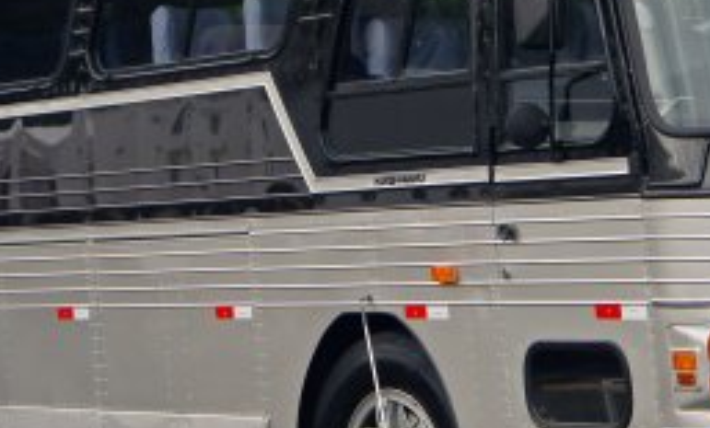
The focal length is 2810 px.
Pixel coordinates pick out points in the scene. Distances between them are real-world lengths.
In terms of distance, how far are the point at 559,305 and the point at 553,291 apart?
2.3 inches

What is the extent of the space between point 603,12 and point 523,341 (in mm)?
1339

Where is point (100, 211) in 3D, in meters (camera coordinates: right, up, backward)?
(-1.22, 0.01, -13.48)

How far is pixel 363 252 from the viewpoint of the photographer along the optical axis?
38.4ft

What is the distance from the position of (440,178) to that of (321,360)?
4.10 feet

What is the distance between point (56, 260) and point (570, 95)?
13.4 ft

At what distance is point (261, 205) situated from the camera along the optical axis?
1232 cm

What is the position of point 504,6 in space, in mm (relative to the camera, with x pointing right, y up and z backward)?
(581, 807, -10944)

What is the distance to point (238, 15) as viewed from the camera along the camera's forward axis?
41.1 feet

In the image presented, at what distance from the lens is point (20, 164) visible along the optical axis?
46.1 feet

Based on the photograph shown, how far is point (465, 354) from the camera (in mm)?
11105

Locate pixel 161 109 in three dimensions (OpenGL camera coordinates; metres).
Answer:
(-0.89, 0.48, -12.98)

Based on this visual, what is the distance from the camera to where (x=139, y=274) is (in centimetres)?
1323

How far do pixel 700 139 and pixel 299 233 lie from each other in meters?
2.53

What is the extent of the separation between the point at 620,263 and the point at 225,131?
2.78 metres

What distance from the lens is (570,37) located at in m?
10.6

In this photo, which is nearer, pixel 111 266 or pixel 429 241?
pixel 429 241

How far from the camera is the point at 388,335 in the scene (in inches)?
461

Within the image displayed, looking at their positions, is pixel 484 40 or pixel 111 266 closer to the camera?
pixel 484 40

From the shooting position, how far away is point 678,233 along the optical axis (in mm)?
10070
